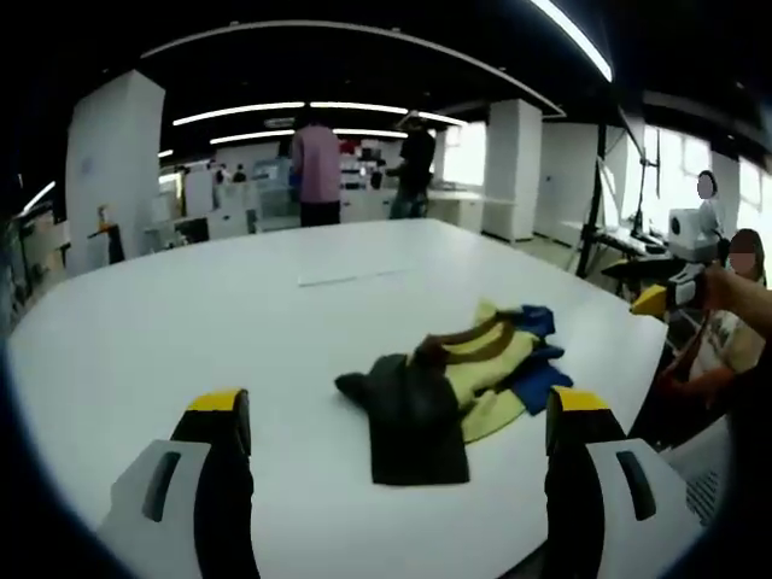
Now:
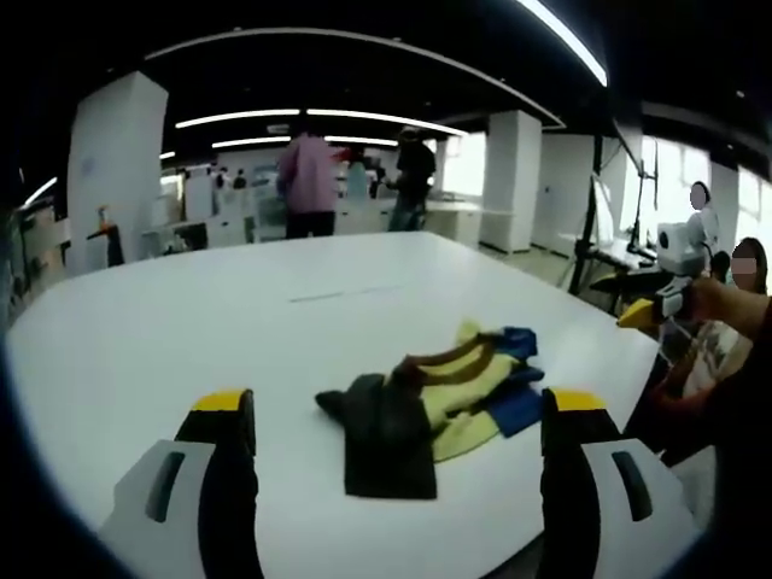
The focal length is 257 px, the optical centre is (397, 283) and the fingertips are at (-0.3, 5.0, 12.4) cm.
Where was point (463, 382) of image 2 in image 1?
[487, 360]
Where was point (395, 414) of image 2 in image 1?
[422, 394]
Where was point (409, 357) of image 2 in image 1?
[431, 336]
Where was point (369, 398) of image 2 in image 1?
[393, 379]
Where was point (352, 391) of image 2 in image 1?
[374, 373]
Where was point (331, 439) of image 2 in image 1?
[353, 423]
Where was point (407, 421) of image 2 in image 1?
[434, 401]
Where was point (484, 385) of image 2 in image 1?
[508, 362]
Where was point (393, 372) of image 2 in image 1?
[416, 351]
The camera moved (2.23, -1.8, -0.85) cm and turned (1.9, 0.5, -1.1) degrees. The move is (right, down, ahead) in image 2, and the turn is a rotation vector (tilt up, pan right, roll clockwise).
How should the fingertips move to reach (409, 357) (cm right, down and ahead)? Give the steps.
Same point in image 1: (431, 336)
Lens distortion: small
With the camera's turn undone = (431, 336) rotated by (-1.9, -0.5, 1.1) degrees = (428, 346)
Parallax in x = 428 - 409 = 19 px
Pixels from centre = 428 - 397 = 31 px
Depth = (focal length × move right - pixels from centre × move ahead) / parallax = (257 × 2.23 - 31 × (-0.85)) / 19 = (573.11 - (-26.35)) / 19 = 599.46 / 19 = 31.6 cm
Right of the camera ≈ 1.6 cm
Down from the camera ≈ 9.3 cm
Offset = (right, down, depth) - fingertips = (1.6, 9.3, 31.6) - (-0.3, 5.0, 12.4) = (1.9, 4.3, 19.2) cm
Between the fingers? no
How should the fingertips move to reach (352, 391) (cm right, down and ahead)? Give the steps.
Same point in image 1: (374, 373)
Lens distortion: too large to triangulate
Estimated depth ≈ 26.8 cm
Right of the camera ≈ -5.0 cm
Down from the camera ≈ 12.1 cm
Offset = (right, down, depth) - fingertips = (-5.0, 12.1, 26.8) - (-0.3, 5.0, 12.4) = (-4.7, 7.1, 14.4) cm
Between the fingers? no
